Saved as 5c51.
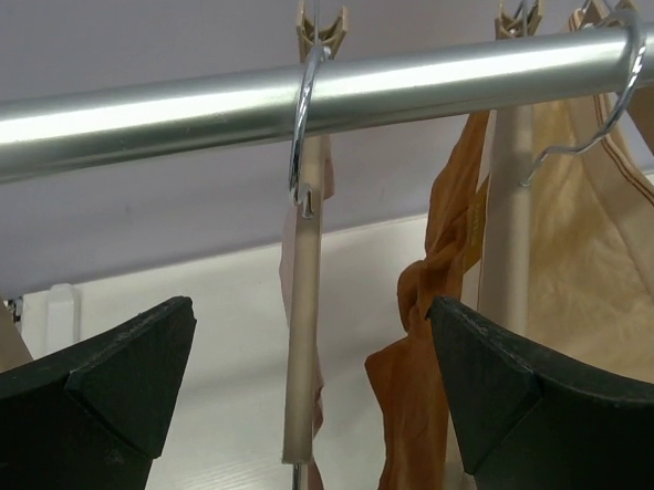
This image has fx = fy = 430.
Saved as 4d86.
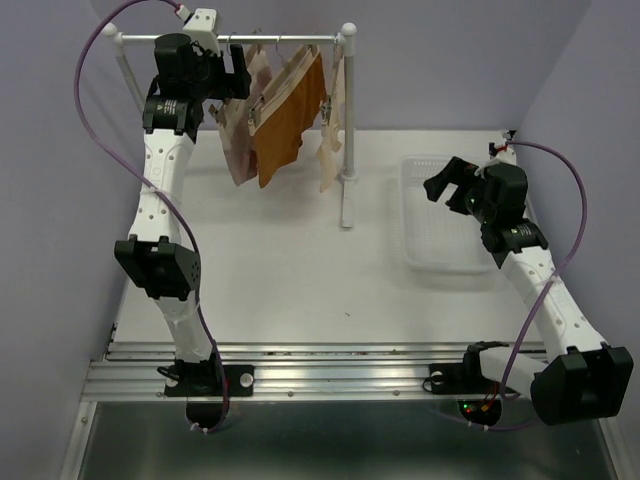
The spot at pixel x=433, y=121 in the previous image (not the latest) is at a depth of 18.5in.
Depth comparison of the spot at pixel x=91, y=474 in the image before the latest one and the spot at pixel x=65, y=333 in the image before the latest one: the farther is the spot at pixel x=65, y=333 in the image before the latest one.
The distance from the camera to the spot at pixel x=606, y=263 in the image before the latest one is 11.6in.
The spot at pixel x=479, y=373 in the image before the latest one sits 4.0in from the camera.
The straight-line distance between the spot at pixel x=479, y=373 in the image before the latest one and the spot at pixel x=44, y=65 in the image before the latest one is 13.6in.
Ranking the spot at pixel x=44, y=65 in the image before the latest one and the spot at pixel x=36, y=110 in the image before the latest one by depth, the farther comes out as the spot at pixel x=44, y=65 in the image before the latest one.
